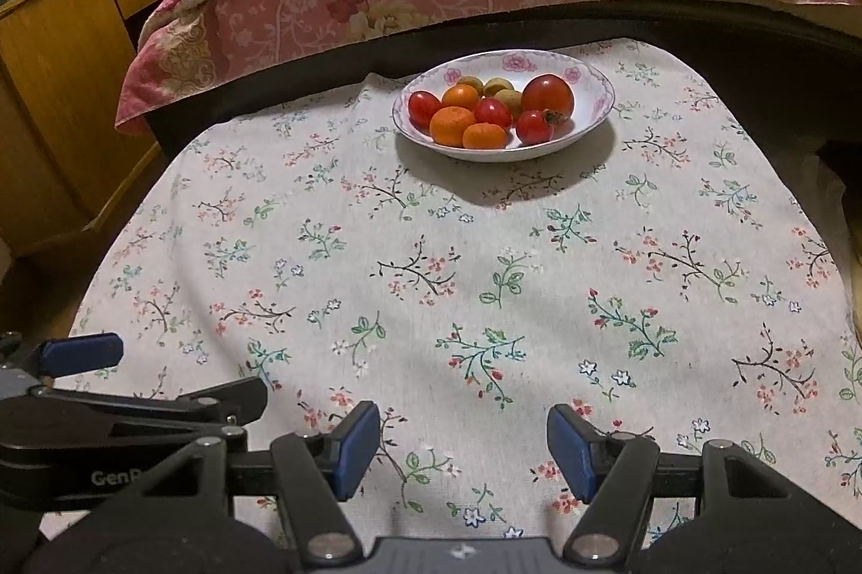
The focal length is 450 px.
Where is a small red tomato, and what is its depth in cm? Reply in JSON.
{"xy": [489, 110], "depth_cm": 32.4}
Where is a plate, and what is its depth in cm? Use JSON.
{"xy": [594, 92], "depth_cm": 34.2}
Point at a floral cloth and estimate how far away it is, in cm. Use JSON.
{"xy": [640, 277], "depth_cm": 25.3}
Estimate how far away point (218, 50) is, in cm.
41.5
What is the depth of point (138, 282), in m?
0.317
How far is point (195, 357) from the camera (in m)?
0.262
